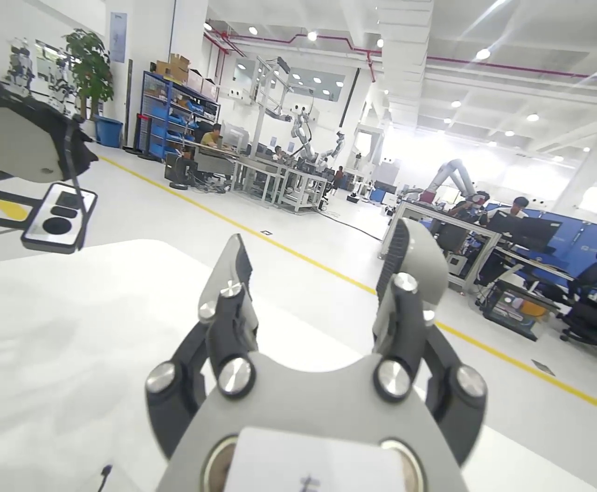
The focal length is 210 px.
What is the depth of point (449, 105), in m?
5.350
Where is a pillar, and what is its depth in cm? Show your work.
Location: (403, 56)
Opposite edges: (382, 58), (425, 64)
Apparent size = √((425 − 382)² + (64 − 58)²) = 43 px
Actual size ≈ 85.6 cm
Depth = focal length × actual size ÷ apparent size = 210 × 85.6 ÷ 43 = 418.0 cm
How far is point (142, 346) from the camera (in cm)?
29.5
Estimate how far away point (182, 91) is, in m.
4.082
